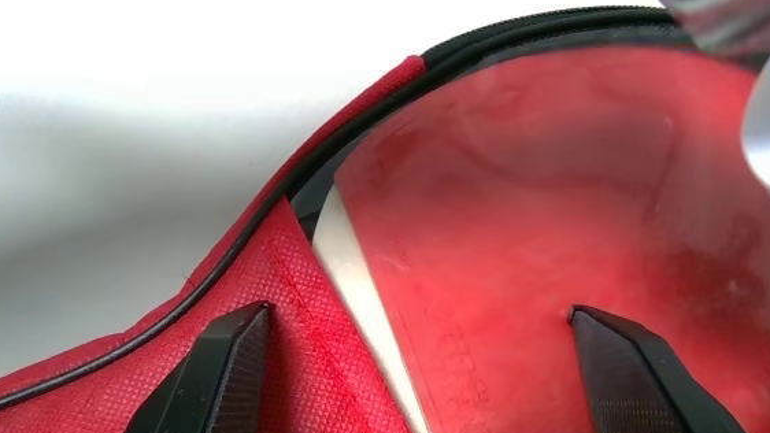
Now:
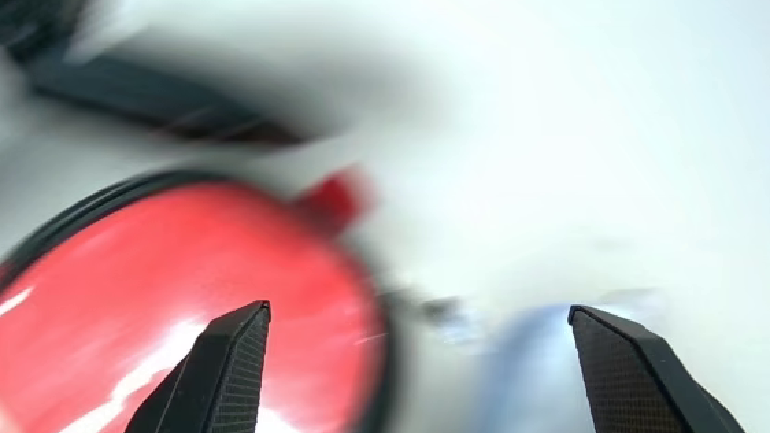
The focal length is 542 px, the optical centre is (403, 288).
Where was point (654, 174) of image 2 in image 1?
out of view
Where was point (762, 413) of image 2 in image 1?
out of view
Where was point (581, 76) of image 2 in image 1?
out of view
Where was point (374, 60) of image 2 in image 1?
out of view
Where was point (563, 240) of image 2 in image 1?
out of view
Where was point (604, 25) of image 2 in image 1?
out of view
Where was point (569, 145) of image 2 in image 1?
out of view
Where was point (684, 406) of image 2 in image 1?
on the gripper
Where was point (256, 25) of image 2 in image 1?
out of view
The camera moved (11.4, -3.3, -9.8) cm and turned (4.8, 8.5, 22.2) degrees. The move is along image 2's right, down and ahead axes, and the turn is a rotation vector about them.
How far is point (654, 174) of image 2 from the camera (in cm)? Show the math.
Same point in image 1: out of view, so can't triangulate
Depth by eye: about 26.4 cm
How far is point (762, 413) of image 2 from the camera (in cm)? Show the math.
Same point in image 1: out of view, so can't triangulate
Depth by eye: about 23.9 cm
